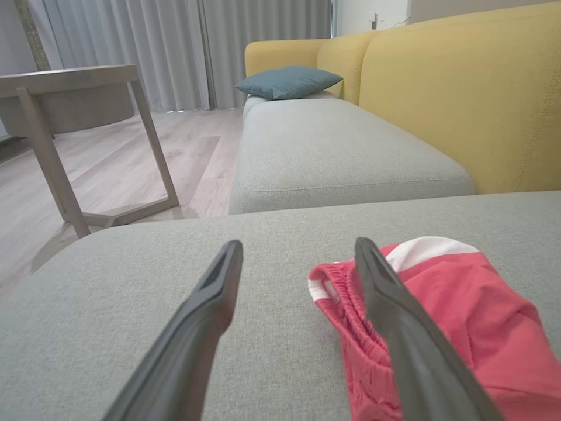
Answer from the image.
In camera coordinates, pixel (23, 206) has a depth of 1.39 meters.
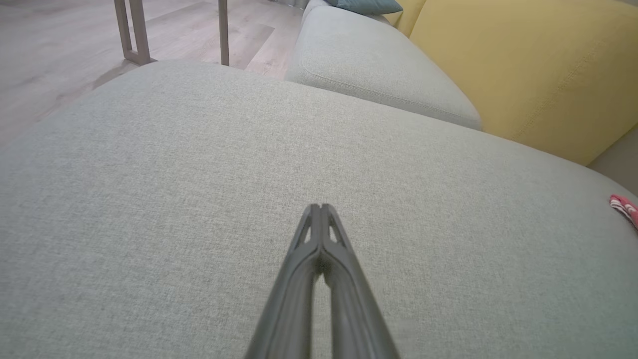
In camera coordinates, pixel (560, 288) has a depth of 0.22 meters.
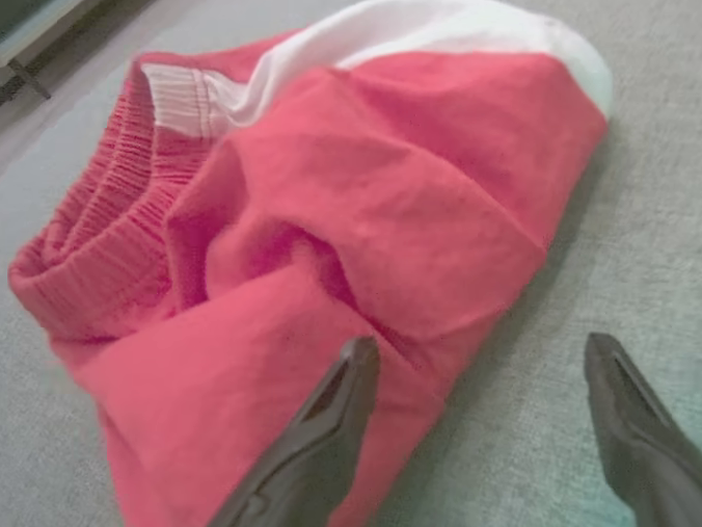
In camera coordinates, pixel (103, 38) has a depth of 2.16 meters.
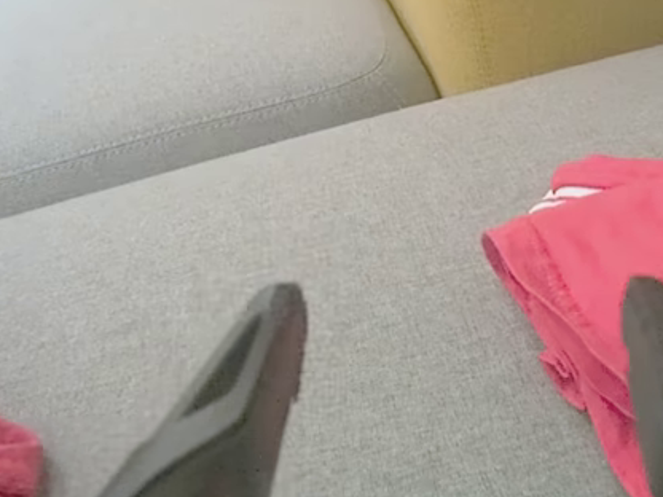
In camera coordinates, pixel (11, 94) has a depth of 0.73 meters.
